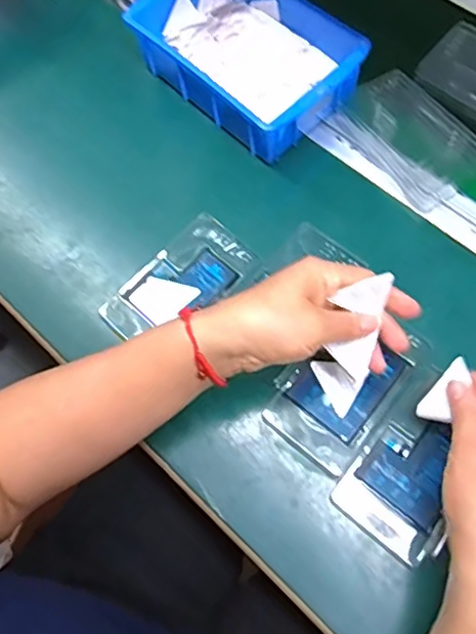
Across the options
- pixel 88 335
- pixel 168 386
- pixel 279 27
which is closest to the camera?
pixel 168 386

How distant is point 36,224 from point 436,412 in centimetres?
37.7

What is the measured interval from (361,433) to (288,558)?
101mm

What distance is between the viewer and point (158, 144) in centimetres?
55.7

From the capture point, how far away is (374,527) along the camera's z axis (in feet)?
1.39

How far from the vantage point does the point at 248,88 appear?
537mm

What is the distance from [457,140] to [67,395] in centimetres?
38.8

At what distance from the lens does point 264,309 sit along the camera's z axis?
0.37m

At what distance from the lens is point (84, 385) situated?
15.68 inches

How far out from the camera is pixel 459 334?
0.47m

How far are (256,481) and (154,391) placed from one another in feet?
0.36

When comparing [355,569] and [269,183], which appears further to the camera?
[269,183]

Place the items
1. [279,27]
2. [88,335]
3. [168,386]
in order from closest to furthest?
[168,386] → [88,335] → [279,27]

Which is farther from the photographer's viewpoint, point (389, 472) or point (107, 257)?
point (107, 257)

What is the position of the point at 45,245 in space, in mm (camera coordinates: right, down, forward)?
(-171, -65, 524)

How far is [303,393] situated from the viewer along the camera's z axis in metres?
0.46

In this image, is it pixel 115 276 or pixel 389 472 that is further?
pixel 115 276

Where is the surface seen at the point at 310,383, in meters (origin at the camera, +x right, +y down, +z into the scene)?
(0.057, 0.051, 0.460)

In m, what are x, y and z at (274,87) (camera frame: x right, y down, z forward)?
(0.035, -0.218, 0.539)

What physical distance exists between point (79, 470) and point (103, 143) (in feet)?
1.02

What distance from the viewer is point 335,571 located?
42.2 cm

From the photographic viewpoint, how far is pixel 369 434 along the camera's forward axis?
1.447ft

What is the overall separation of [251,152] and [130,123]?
13.2 cm
